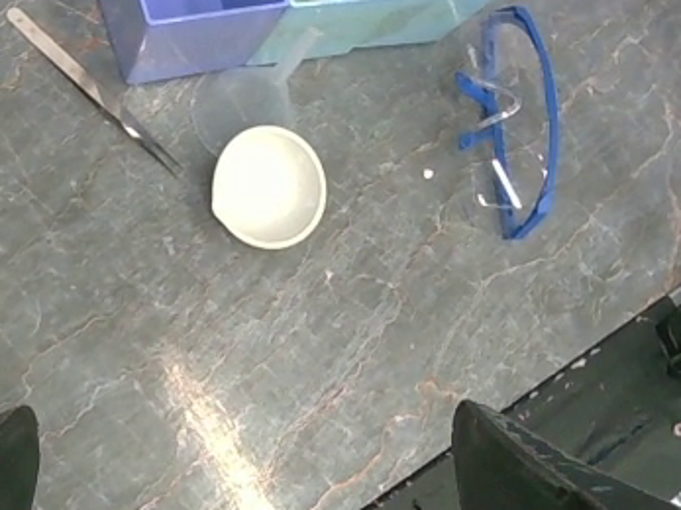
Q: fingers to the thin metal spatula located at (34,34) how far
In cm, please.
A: Around 32.7 centimeters.
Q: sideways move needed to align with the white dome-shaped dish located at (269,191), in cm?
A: Right: 1.2 centimeters.
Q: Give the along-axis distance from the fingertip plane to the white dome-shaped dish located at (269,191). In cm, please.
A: Around 24.3 centimeters.
